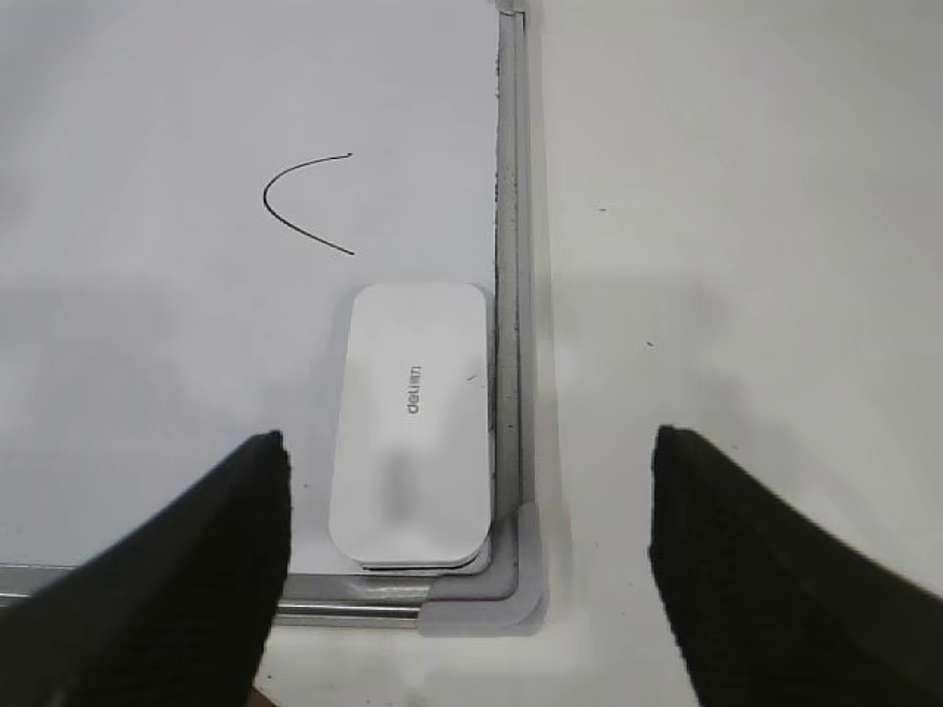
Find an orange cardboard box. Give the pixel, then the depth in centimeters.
I don't see the orange cardboard box anywhere in the frame.
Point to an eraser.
(414, 420)
